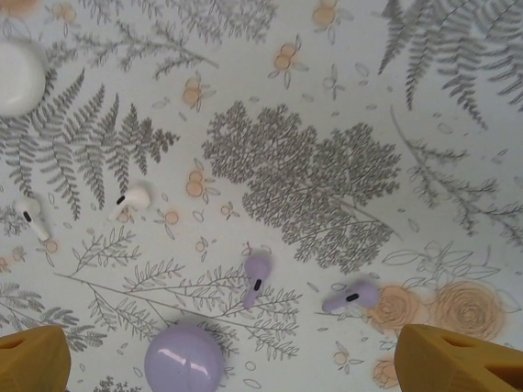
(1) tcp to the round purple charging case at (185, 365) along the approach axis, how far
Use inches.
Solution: Along the gripper's pointing direction, the round purple charging case at (185, 365) lies ahead of the fingertips by 3.3 in.
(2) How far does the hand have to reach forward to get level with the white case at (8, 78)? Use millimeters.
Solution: In the gripper's forward direction, the gap from the tips to the white case at (8, 78) measures 182 mm.
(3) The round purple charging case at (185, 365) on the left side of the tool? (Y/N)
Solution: Y.
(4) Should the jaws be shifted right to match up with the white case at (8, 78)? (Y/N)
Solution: N.
